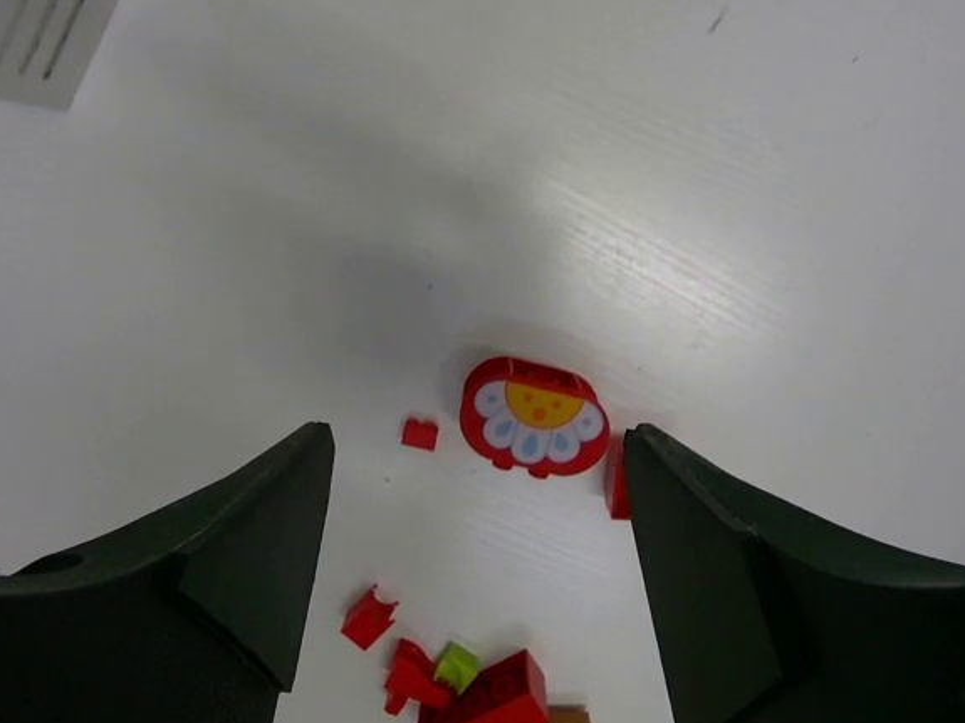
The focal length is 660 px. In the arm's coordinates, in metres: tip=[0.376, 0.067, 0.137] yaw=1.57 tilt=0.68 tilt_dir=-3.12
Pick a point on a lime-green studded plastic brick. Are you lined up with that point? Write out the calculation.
Lime-green studded plastic brick: pixel (460, 666)
Where the gripper would land if lowered vertically: (485, 330)
Error right in the picture ≈ -0.013 m
Error up in the picture ≈ -0.166 m
Picture right, in the arm's axes = (cos(yaw), sin(yaw)) = (cos(1.57), sin(1.57)) = (0.001, 1.000)
Picture up, in the arm's axes = (-sin(yaw), cos(yaw)) = (-1.000, 0.001)
Move = error right × picture right + error up × picture up = -0.013 × (0.001, 1.000) + (-0.166) × (-1.000, 0.001) = (0.166, -0.013) m
Target = tip + move = (0.376, 0.067) + (0.166, -0.013) = (0.542, 0.054) m
Distance to move = √(0.166² + (-0.013)²) = 0.167 m
Lined up (within 0.02 m)? 0.167 ≥ 0.02, so no
